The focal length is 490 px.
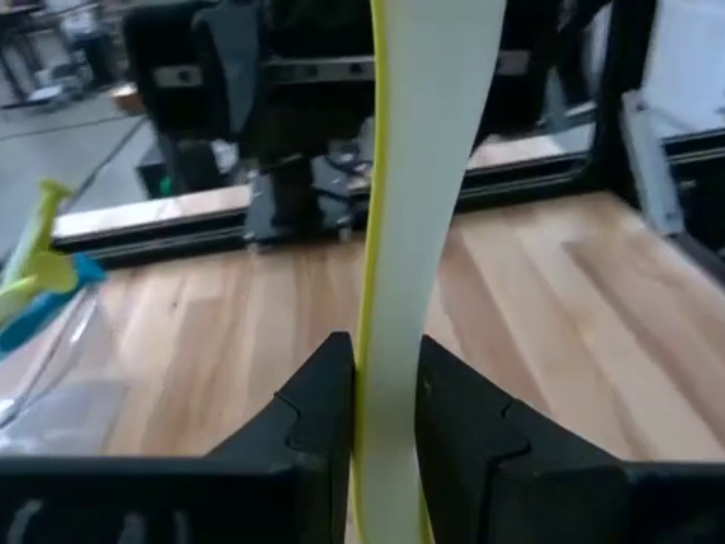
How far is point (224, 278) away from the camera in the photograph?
1.786 feet

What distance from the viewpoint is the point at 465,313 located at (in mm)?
442

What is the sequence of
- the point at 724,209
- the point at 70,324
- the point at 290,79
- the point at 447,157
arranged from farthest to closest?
the point at 724,209, the point at 70,324, the point at 290,79, the point at 447,157

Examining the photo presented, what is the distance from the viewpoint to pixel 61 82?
448.0cm

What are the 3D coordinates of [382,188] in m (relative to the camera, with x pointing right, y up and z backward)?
(0.003, 0.012, -0.071)

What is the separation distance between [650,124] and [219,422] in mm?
518

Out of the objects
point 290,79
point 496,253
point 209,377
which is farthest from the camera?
point 496,253

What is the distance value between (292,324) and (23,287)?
0.731ft

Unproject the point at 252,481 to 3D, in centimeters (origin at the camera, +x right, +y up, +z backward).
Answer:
(-0.8, -1.5, -3.4)

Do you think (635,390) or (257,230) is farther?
(257,230)

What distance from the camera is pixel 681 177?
59.6 centimetres

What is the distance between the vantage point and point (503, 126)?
9.34 inches

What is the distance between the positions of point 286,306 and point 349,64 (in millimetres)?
302

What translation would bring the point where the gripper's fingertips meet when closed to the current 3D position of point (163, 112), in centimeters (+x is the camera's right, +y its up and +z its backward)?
(-10.5, 10.0, -13.1)

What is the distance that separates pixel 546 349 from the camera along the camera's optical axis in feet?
1.295

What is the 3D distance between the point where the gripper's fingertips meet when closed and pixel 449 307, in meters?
0.352

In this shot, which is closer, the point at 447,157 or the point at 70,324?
the point at 447,157

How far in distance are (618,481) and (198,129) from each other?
24.8 cm

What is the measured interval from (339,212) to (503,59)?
0.371 m

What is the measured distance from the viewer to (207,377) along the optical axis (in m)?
0.417

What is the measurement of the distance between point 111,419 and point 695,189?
26.72 inches

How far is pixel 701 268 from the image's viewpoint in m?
0.455

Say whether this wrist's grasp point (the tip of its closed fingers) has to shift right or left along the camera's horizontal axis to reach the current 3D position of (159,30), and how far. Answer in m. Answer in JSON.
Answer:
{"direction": "left", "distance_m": 0.097}

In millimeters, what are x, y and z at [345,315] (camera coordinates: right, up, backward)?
(-17, -41, -465)

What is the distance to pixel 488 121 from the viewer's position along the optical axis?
0.780 ft

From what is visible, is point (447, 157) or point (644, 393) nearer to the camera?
point (447, 157)

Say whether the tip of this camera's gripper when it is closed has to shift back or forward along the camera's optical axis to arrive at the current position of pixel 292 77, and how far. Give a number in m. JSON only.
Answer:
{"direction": "forward", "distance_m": 0.120}
